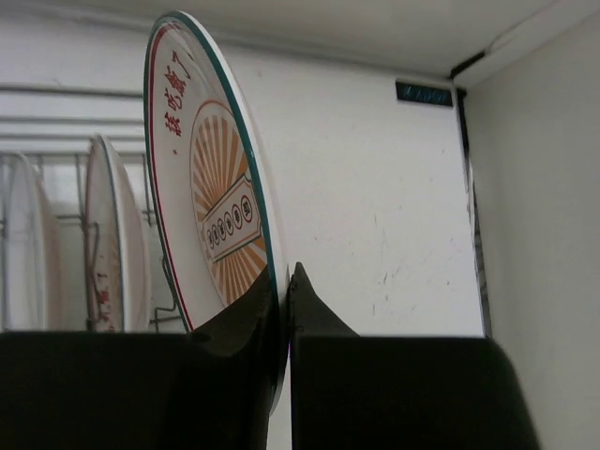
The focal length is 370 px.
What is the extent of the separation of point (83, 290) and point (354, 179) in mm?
344

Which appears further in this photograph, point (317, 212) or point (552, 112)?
point (552, 112)

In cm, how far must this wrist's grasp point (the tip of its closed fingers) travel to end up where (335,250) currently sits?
32.8

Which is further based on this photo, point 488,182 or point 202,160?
point 488,182

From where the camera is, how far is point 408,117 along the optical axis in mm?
548

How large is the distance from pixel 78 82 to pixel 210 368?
441 mm

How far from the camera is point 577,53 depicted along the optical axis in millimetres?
476

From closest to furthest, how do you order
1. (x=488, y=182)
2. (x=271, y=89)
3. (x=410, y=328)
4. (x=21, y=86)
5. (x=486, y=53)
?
1. (x=21, y=86)
2. (x=271, y=89)
3. (x=410, y=328)
4. (x=486, y=53)
5. (x=488, y=182)

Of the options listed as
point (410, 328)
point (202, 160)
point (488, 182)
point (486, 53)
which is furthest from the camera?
point (488, 182)

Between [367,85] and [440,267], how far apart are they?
28.4 centimetres

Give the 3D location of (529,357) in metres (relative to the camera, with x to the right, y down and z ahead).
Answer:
(0.348, 0.193, 0.552)

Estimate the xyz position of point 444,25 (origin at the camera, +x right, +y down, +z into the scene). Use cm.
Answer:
(19.0, -26.9, 47.7)

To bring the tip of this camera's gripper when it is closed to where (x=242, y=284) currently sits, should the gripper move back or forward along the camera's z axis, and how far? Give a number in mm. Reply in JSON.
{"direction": "forward", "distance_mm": 39}

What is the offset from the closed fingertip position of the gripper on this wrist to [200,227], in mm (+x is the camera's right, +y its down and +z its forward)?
(-57, -19, 81)

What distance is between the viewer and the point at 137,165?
393mm

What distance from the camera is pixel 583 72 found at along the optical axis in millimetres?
470

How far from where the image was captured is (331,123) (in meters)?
0.495

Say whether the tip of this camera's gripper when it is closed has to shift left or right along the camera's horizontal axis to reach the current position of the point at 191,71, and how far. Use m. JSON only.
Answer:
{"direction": "left", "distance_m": 0.051}

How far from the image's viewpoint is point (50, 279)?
1.112ft

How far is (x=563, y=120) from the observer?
19.45 inches

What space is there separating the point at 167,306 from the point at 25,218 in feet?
0.518

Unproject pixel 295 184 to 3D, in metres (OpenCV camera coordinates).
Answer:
(-0.006, -0.058, 0.463)

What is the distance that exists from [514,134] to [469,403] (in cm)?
64.0

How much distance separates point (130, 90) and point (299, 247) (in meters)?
0.261

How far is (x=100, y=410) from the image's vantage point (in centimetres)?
3.0

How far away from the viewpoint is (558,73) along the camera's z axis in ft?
1.637

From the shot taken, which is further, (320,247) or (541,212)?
(541,212)
